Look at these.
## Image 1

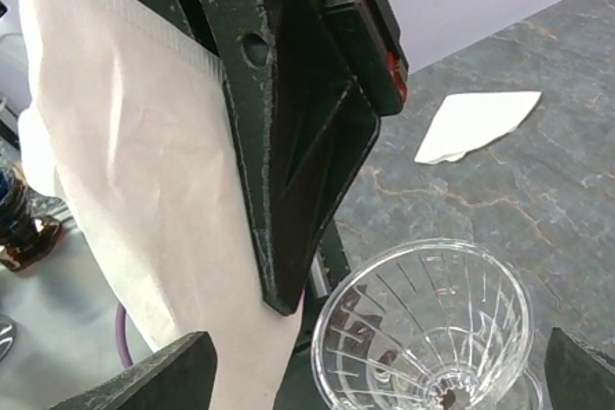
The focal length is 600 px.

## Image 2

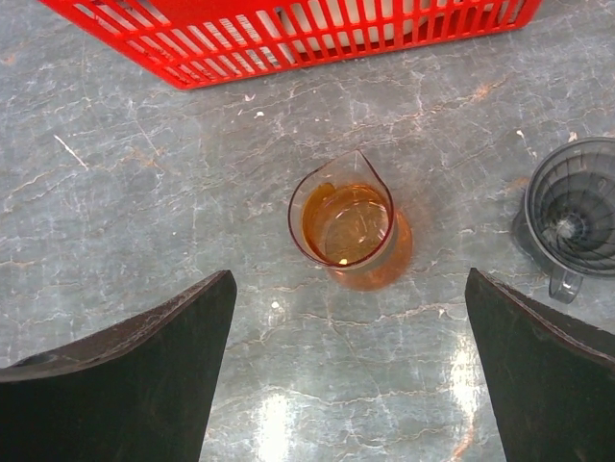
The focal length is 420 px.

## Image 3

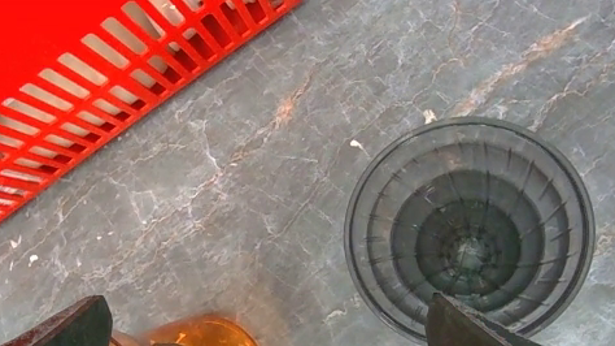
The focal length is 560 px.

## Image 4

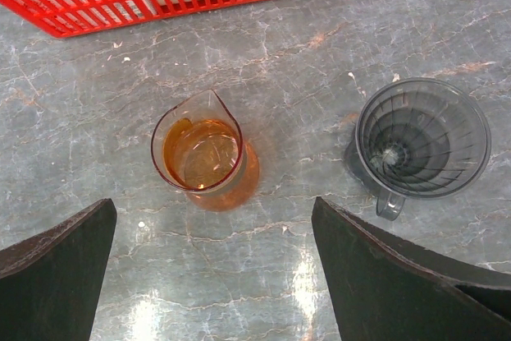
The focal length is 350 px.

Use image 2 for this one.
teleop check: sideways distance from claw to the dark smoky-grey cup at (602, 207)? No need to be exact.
209 mm to the right.
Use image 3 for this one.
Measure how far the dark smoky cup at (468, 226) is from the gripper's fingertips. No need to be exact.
Approx. 196 mm.
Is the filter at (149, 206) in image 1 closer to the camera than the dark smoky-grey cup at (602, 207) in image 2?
Yes.
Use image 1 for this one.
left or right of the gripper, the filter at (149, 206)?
Left.
